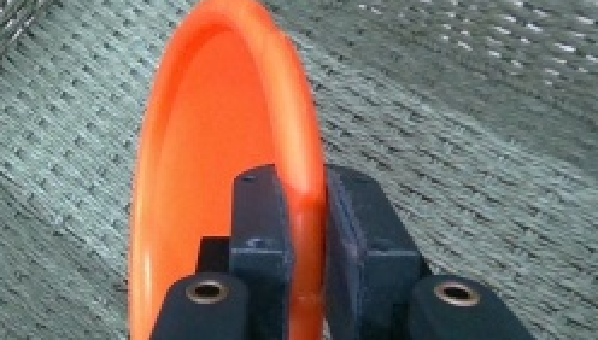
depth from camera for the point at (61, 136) approximately 0.296 metres
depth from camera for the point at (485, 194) approximately 0.258 metres
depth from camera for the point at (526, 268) approximately 0.244 metres
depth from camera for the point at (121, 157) approximately 0.287 metres
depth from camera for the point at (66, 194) approximately 0.283 metres
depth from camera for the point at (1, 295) approximately 0.264 metres
